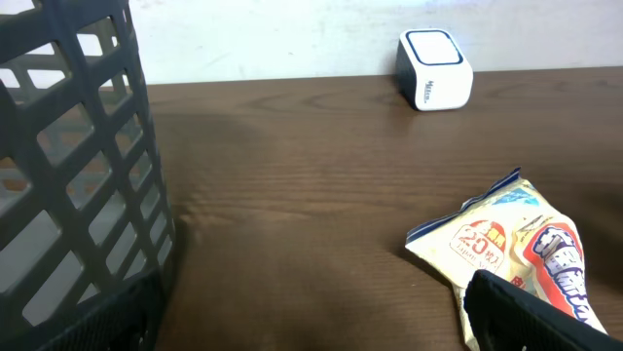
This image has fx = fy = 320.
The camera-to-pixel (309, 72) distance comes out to 22 inches.
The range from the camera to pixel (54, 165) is 4 inches.
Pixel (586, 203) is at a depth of 13 inches.
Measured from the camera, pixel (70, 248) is 5 inches away.
